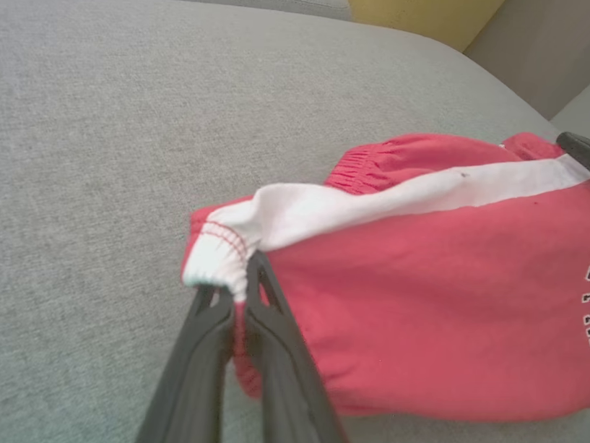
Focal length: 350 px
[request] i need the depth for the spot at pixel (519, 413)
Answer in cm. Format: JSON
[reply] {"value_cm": 17.0}
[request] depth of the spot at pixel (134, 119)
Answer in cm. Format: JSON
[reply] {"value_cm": 18.3}
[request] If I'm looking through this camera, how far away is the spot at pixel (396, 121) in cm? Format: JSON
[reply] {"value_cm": 30.5}
